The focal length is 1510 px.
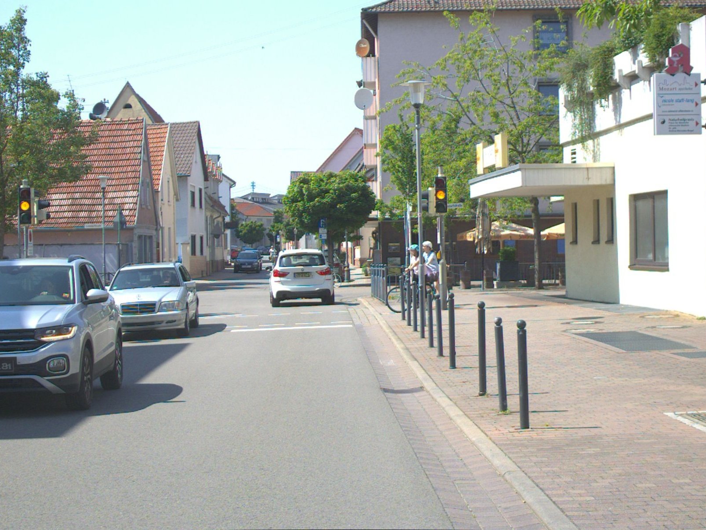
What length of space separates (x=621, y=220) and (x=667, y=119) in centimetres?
436

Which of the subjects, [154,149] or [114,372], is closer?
[114,372]

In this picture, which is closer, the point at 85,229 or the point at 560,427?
the point at 560,427

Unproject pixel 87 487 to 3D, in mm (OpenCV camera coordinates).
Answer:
(-1767, 1471, 10046)

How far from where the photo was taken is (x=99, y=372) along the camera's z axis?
605 inches

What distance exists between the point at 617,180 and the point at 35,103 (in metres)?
15.7

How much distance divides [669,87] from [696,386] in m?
10.3

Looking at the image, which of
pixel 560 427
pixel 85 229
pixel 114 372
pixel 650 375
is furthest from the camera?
pixel 85 229

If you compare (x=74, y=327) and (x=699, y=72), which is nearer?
(x=74, y=327)

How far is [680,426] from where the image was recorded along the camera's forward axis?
42.8ft

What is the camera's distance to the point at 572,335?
25.4m

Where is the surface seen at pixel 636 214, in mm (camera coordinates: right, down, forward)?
(6081, -1065, 32403)

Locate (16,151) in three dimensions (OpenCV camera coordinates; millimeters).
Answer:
(-8650, -2904, 38841)

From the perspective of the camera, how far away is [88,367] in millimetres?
14762

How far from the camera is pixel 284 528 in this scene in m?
8.52

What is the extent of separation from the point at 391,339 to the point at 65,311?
12.3 meters

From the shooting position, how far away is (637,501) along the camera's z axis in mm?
9135

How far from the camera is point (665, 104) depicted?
29718mm

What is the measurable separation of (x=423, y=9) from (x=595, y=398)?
53.3 m

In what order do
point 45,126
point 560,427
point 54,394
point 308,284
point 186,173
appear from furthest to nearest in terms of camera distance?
point 186,173 > point 308,284 > point 45,126 > point 54,394 > point 560,427

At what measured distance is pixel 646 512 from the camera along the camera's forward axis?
8991mm

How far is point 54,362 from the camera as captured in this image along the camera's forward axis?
577 inches

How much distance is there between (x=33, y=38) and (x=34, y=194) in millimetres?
7322
